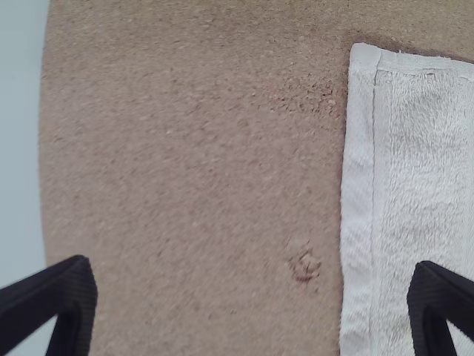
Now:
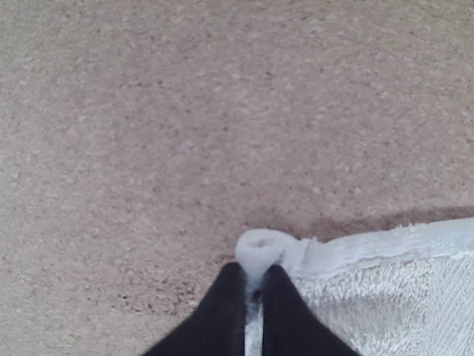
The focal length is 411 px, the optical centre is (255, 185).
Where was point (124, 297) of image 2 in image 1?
[283, 99]
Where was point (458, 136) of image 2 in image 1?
[454, 23]
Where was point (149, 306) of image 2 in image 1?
[300, 106]
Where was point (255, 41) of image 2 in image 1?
out of view
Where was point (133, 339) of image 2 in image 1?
[282, 138]
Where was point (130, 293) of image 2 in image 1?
[288, 95]
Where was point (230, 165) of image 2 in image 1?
[352, 20]
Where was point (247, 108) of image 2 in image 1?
out of view
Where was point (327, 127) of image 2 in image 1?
[394, 9]
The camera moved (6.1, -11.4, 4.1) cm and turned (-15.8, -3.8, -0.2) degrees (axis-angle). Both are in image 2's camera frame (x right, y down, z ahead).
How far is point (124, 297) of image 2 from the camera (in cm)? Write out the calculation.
Match in image 1: (283, 99)
Lens distortion: too large to triangulate
Estimated depth ≈ 11.1 cm
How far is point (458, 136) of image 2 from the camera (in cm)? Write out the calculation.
Match in image 1: (454, 23)
Lens distortion: too large to triangulate
Estimated depth ≈ 9.4 cm
